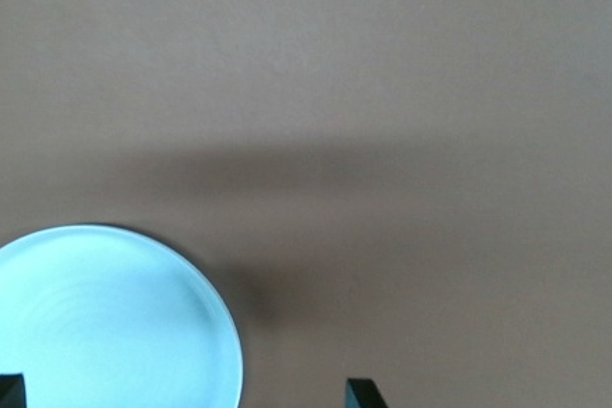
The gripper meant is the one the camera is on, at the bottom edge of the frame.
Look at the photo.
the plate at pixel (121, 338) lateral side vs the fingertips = left
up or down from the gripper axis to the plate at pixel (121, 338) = down
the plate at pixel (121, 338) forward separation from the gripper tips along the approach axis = 17.2 centimetres
